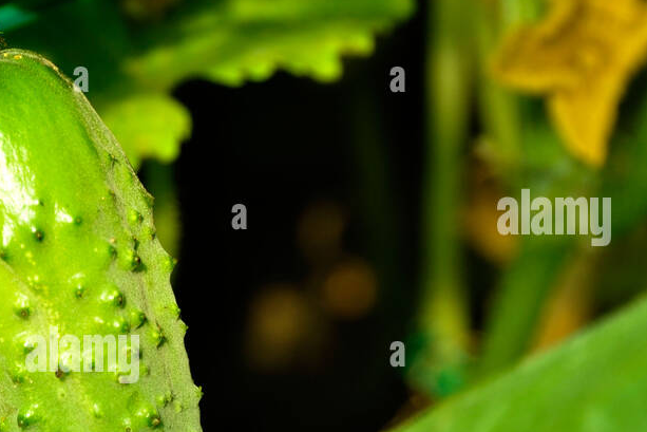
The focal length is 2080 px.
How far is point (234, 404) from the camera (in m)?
0.508
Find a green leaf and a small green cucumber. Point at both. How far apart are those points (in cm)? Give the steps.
Green leaf: pixel (268, 33), depth ~ 41.6 cm
Small green cucumber: pixel (55, 285), depth ~ 32.7 cm
Difference across the image ~ 6.9 cm
Depth difference = 41.6 - 32.7 = 8.9 cm
Total distance = sqrt(difference across the image**2 + depth difference**2) = sqrt(6.9**2 + 8.9**2) = 11.3 cm
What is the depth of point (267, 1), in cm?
41.7
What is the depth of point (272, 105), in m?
0.518
